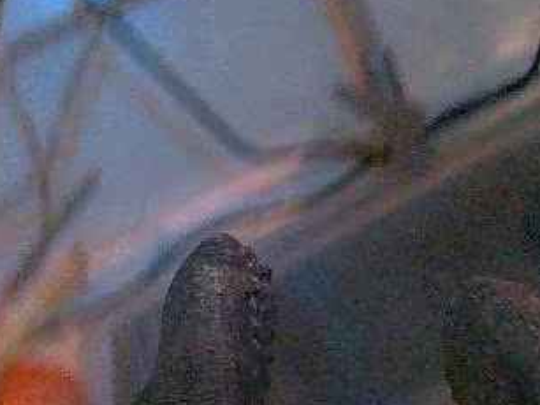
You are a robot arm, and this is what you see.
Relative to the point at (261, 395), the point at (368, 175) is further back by 46.2 cm.
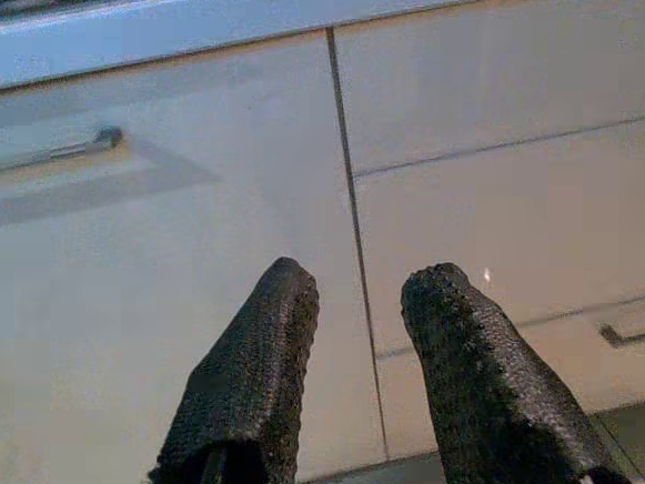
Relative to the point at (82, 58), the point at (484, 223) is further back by 13.6 cm.
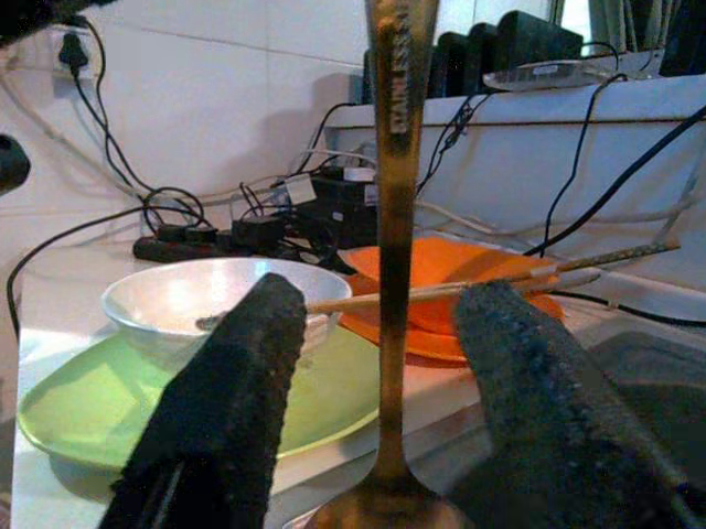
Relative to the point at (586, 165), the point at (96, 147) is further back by 19.8 cm.
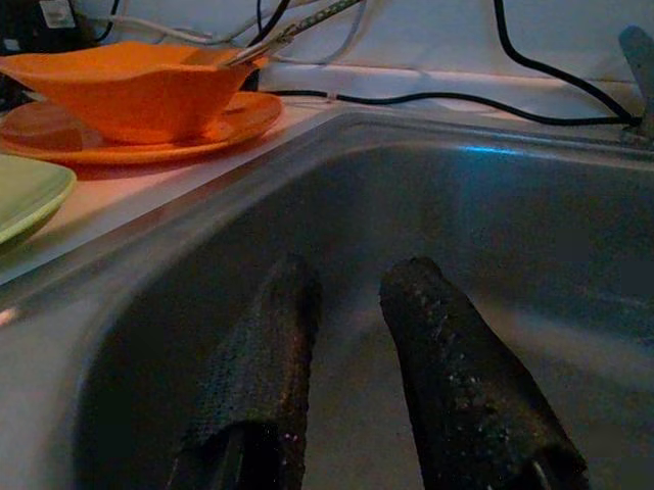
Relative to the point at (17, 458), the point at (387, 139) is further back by 23.5 cm.
